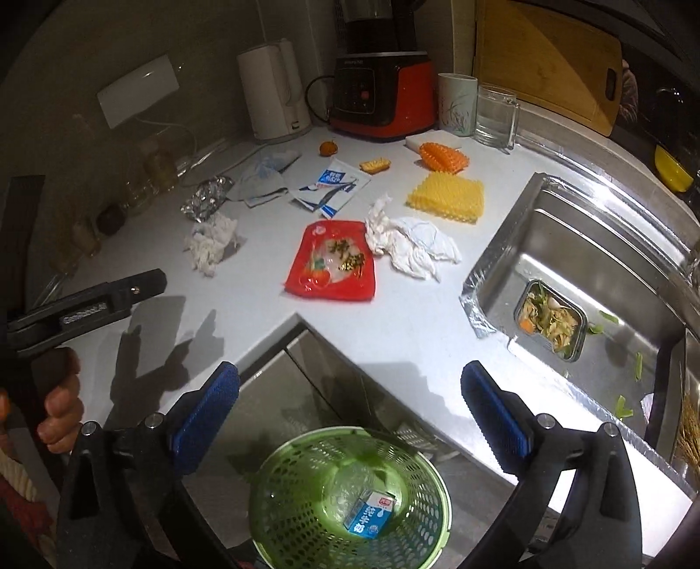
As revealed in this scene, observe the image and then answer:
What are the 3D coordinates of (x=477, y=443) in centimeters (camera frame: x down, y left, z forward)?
(11.9, -9.8, 16.5)

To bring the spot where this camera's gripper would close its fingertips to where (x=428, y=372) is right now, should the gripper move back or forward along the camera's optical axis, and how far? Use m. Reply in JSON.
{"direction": "forward", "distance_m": 0.078}

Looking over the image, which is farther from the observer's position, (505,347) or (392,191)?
(392,191)

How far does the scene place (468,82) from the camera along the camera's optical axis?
382mm

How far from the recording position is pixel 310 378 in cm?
38.6

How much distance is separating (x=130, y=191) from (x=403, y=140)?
62.9 centimetres

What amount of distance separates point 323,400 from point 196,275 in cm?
31.6

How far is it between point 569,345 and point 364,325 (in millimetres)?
452

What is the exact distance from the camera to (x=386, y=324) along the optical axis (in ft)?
0.789

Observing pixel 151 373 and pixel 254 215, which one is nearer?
pixel 151 373

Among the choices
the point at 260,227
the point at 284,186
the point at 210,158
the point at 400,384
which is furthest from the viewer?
the point at 210,158

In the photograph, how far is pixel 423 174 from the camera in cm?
39.3

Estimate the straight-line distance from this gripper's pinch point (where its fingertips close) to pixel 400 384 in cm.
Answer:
9.5

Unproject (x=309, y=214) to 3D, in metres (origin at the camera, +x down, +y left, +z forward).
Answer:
(-0.100, 0.054, 0.356)

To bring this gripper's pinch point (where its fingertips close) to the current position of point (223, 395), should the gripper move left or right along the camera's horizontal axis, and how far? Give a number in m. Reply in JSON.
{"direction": "left", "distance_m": 0.049}

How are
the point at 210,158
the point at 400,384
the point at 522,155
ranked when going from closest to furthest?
the point at 400,384
the point at 522,155
the point at 210,158

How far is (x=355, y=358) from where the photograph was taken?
0.734 feet

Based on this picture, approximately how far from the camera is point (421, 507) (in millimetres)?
331

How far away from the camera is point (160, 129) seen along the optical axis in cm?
45.5

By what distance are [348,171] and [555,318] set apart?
19.37 inches

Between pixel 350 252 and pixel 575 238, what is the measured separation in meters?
0.470

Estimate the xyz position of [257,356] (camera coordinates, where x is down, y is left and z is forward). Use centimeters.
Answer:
(6.7, 9.1, 25.0)

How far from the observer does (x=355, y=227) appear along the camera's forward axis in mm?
315

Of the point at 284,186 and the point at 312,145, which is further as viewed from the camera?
the point at 312,145

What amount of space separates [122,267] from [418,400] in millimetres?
510

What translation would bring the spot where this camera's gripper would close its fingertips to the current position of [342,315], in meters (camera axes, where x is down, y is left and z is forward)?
(-0.011, 0.007, 0.123)

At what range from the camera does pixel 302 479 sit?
15.78 inches
